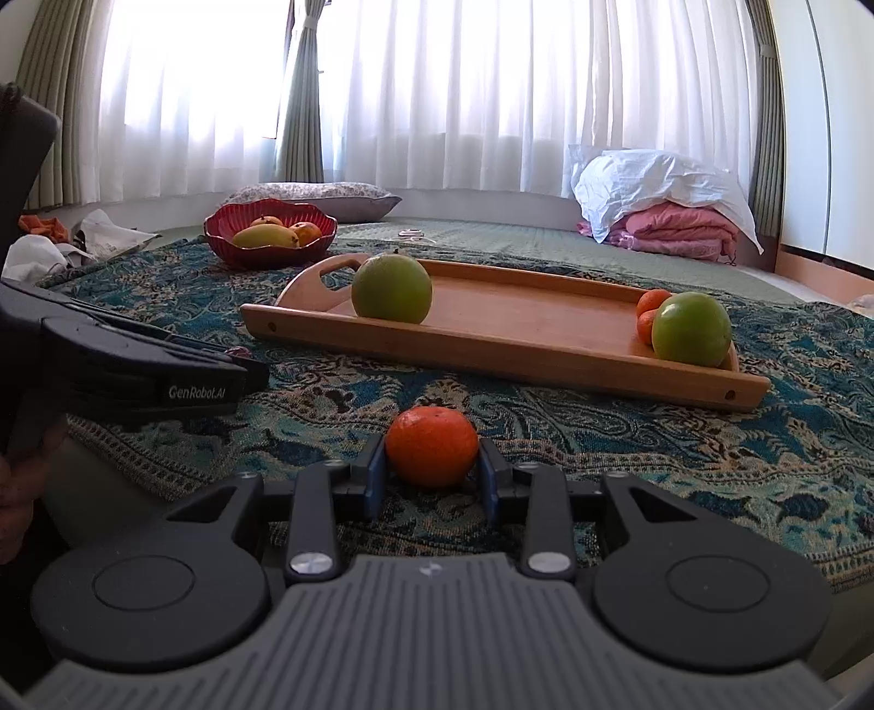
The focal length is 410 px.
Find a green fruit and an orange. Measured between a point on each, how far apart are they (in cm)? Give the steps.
Green fruit: pixel (690, 326), depth ≈ 22.0 cm
Orange: pixel (432, 447), depth ≈ 12.3 cm
Difference across the image ≈ 16.8 cm
Depth difference = 22.0 − 12.3 = 9.7 cm
Straight-line distance = √(difference across the image² + depth difference²) = √(16.8² + 9.7²) = 19.4 cm
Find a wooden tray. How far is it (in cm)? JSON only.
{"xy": [541, 329], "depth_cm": 31.6}
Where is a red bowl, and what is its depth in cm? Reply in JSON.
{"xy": [232, 218], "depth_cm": 61.1}
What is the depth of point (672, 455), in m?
0.165
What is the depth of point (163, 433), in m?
0.158
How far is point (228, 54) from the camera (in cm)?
119.1
